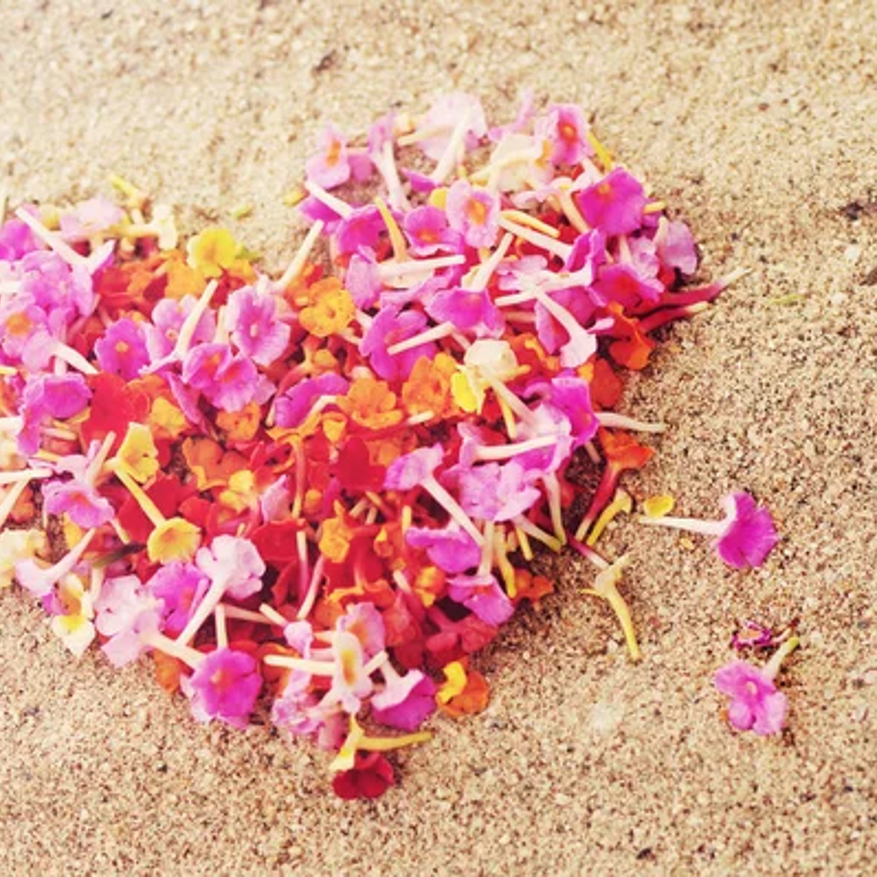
Q1. how far away is the floral heart shape at pixel (304, 418) from the camera in this shot
I need it in cm. Number only.
A1. 19.9

Q2. Camera-to-magenta flower at pixel (733, 530) range? I need it in cm. Number only.
A2. 19.4

Q3. How far is the flower stem at pixel (689, 526) from where the picture was taken? I need it in cm. Number only.
A3. 19.7

Q4. please estimate depth for point (708, 511)
I need it in cm. Number only.
A4. 19.9

Q5. How far is the floral heart shape at pixel (304, 418) to the magenta flower at pixel (733, 530)? I need it in cm. Number only.
A5. 4.4

Q6. Tell me the distance between the camera and point (801, 713). I need it in cm. Number only.
A6. 19.2

Q7. Quick one: depth of point (73, 636)? I need it in cm. Number only.
A7. 19.5

Q8. What's the camera depth reading for point (735, 671)? I need it in cm. Number only.
A8. 19.1

